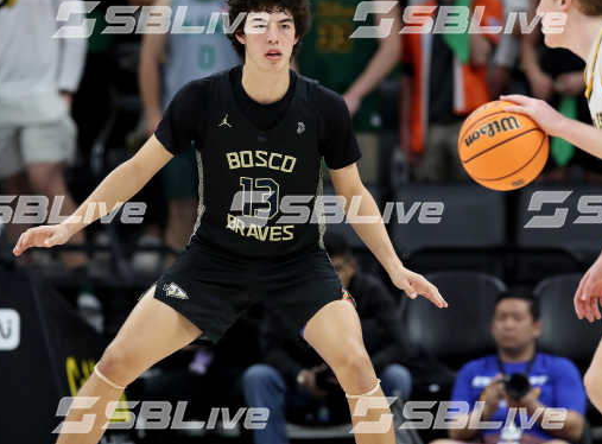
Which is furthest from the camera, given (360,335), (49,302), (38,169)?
(38,169)

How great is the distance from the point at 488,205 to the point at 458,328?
1433 mm

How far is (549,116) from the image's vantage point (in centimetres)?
929

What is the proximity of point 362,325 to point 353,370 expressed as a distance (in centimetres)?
590

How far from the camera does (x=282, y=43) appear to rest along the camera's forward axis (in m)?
10.7

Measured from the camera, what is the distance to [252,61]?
10780 mm

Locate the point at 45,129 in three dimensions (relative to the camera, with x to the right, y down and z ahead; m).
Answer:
(-1.78, -0.64, 18.23)

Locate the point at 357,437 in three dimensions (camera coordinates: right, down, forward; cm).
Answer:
(23, 86, 1040)

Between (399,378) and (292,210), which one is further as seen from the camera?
(399,378)

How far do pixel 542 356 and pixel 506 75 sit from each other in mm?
3715

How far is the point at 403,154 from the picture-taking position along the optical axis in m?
19.2

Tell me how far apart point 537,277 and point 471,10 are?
1.98m

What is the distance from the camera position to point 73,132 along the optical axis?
1852cm

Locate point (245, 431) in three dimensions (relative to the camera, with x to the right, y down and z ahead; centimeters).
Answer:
(-36, 134, 1679)

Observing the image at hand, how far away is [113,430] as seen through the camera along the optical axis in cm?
1575

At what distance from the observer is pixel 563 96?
18.3m

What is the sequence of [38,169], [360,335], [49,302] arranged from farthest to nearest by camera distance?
1. [38,169]
2. [49,302]
3. [360,335]

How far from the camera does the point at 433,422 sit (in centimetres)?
1647

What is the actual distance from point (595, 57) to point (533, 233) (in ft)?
30.6

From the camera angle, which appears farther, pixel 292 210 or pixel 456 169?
pixel 456 169

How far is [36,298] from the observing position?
47.5 ft

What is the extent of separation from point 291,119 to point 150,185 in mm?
8556
